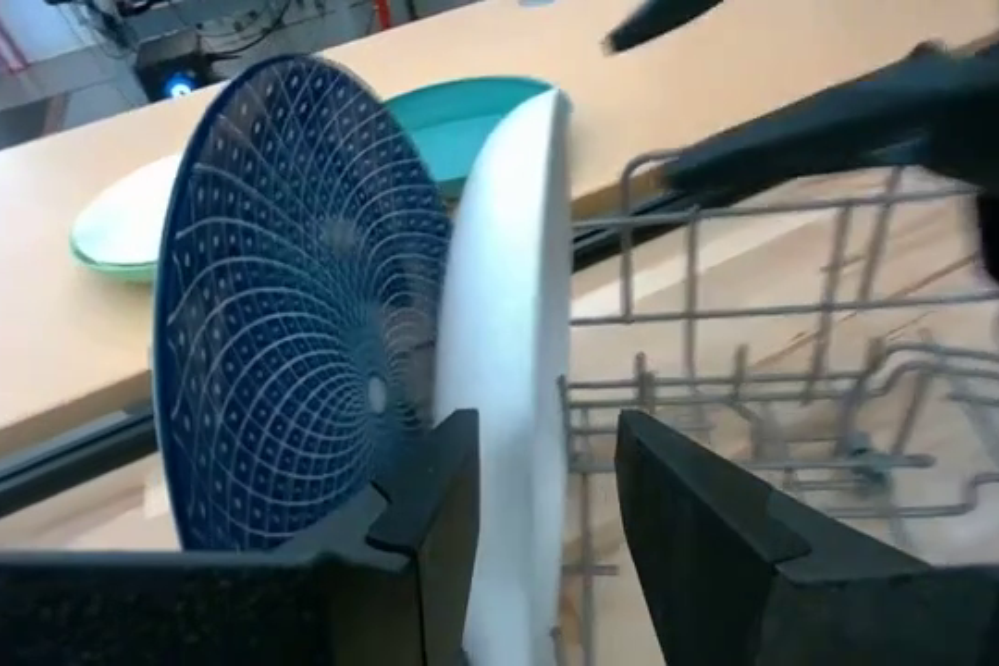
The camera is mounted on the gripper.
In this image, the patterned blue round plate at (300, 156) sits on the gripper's left.
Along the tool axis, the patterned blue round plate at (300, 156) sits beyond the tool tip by 67 mm.
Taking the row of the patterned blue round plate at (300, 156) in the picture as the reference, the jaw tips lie below it.
